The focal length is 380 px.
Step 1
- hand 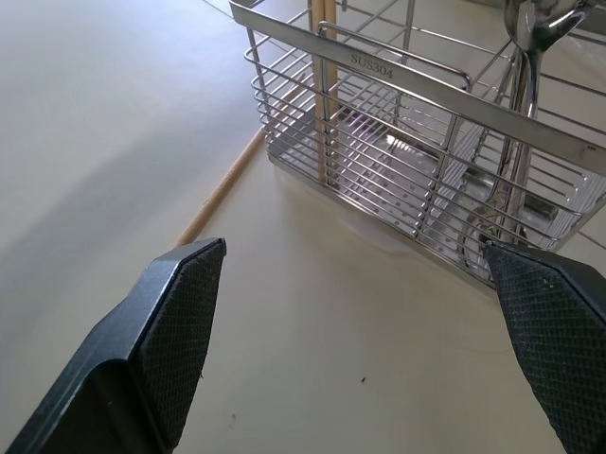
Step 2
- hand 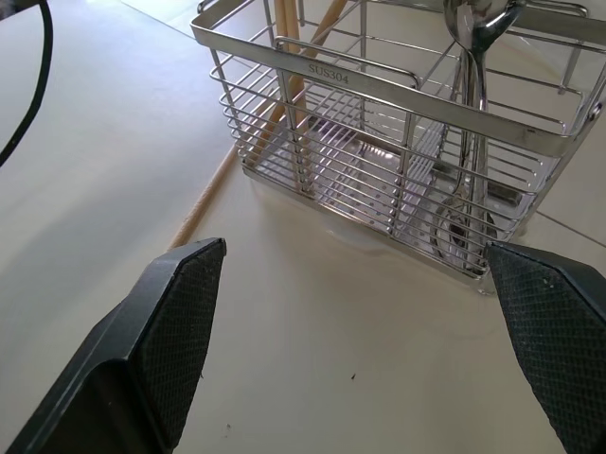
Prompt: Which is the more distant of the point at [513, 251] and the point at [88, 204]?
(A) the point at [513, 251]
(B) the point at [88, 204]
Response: (B) the point at [88, 204]

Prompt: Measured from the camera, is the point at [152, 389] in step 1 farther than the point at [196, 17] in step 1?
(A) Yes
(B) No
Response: (B) No

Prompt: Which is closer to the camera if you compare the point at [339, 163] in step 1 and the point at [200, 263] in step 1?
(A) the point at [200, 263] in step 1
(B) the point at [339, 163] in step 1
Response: (A) the point at [200, 263] in step 1

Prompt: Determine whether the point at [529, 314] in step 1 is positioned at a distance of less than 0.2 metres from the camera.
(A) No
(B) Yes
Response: (B) Yes

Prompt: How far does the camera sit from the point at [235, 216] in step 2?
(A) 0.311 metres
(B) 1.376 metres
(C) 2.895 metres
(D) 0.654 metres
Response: (A) 0.311 metres

